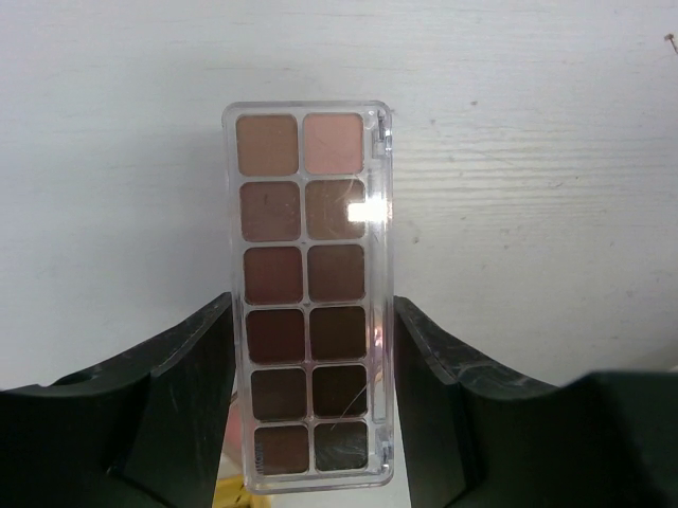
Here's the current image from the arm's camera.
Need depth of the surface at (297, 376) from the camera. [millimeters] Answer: 140 mm
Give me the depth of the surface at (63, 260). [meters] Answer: 0.200 m
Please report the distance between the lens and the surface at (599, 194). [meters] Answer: 0.190 m
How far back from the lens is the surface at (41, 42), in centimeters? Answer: 18.3 cm
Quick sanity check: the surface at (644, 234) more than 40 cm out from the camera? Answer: no
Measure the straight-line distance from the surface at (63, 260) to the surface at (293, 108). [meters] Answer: 0.146 m
